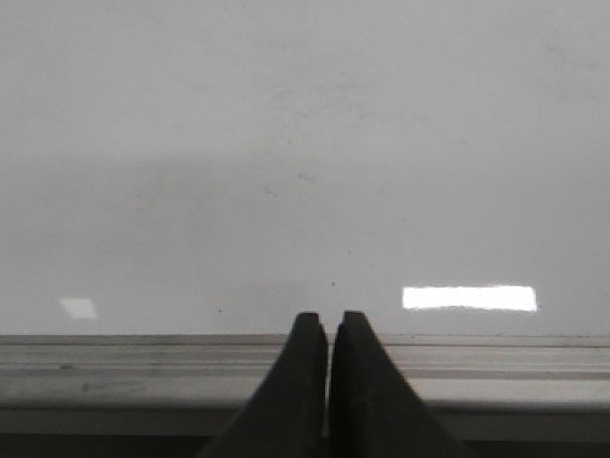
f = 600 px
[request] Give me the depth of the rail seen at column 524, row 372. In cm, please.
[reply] Maybe 17.2 cm.
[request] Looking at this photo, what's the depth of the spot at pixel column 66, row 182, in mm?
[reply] About 191 mm from the camera.
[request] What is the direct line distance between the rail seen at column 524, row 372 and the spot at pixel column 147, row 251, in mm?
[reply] 116 mm or so.
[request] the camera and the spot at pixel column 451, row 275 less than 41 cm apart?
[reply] Yes.
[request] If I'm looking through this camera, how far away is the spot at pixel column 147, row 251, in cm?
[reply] The depth is 18.8 cm.
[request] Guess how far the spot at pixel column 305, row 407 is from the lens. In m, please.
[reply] I'd estimate 0.081 m.
